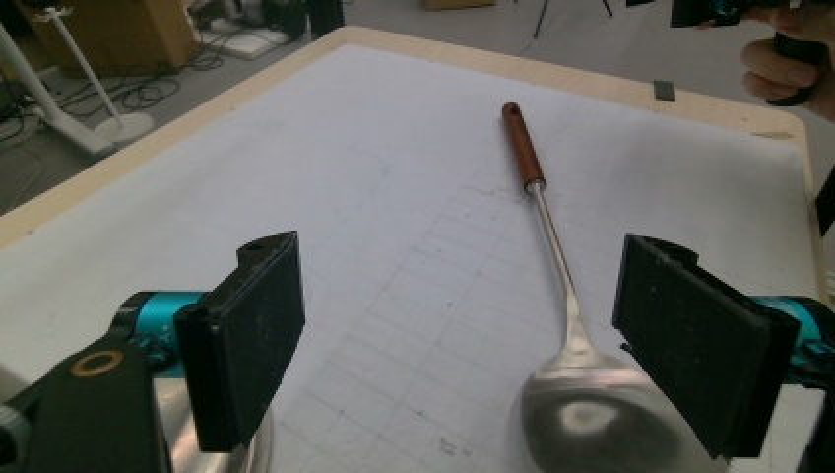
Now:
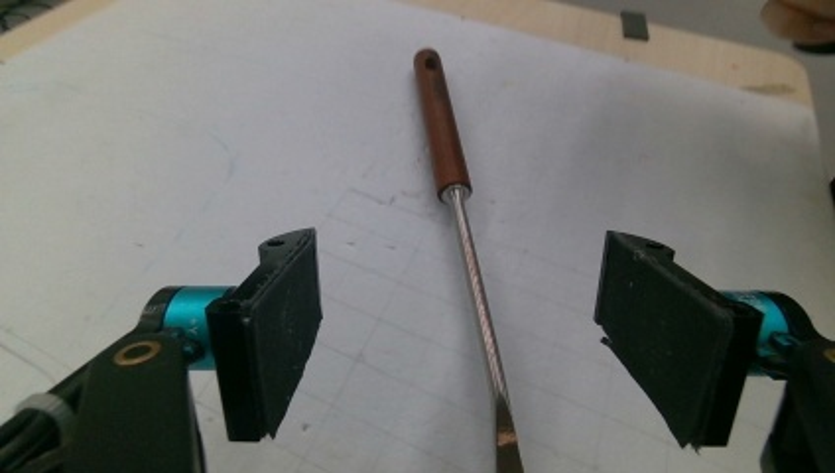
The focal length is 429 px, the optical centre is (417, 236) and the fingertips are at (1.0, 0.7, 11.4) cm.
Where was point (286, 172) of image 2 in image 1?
[421, 175]
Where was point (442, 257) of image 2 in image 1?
[527, 224]
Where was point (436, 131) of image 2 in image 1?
[520, 151]
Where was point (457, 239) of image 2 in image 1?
[538, 213]
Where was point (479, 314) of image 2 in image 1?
[555, 252]
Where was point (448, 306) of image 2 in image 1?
[532, 251]
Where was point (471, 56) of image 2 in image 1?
[541, 108]
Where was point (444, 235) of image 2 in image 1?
[528, 212]
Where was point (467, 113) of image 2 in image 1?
[539, 143]
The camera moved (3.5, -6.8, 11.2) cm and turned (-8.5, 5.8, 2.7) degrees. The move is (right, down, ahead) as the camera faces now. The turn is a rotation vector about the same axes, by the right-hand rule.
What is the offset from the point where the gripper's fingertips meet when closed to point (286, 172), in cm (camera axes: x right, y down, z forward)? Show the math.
Match in image 1: (421, 175)
Lens distortion: small
Corrected for the turn = (421, 175) rotated by (8.5, -5.8, -2.7) degrees = (372, 109)
Shift in x = 372 - 286 = 86 px
Pixels from centre = 372 - 417 = -45 px
Depth = (focal length * move right - pixels from centre * move ahead) / shift = (429 * 3.5 - (-45) * 11.2) / 86 = (1501.5 - (-504)) / 86 = 2005.5 / 86 = 23.3 cm
Right of the camera = (x - centre x) * depth / focal length = (286 - 417) * 23.3 / 429 = -7.1 cm
Down from the camera = (y - centre y) * depth / focal length = (172 - 236) * 23.3 / 429 = -3.5 cm
Offset = (right, down, depth) - fingertips = (-7.1, -3.5, 23.3) - (1.0, 0.7, 11.4) = (-8.1, -4.2, 11.9) cm
Is that point where the fingertips would close? no
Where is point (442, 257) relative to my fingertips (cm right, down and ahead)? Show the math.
Match in image 1: (527, 224)
Lens distortion: small
Corrected for the turn = (527, 224) rotated by (8.5, -5.8, -2.7) degrees = (481, 156)
Shift in y = 156 - 257 = -101 px
Pixels from centre = 156 - 236 = -80 px
Depth = (focal length * move down - pixels from centre * move ahead) / shift = (429 * (-6.8) - (-80) * 11.2) / (-101) = (-2917.2 - (-896)) / (-101) = -2021.2 / (-101) = 20.0 cm
Right of the camera = (x - centre x) * depth / focal length = (442 - 417) * 20.0 / 429 = 1.2 cm
Down from the camera = (y - centre y) * depth / focal length = (257 - 236) * 20.0 / 429 = 1.0 cm
Offset = (right, down, depth) - fingertips = (1.2, 1.0, 20.0) - (1.0, 0.7, 11.4) = (0.2, 0.3, 8.6) cm
Is that point where the fingertips would close? no
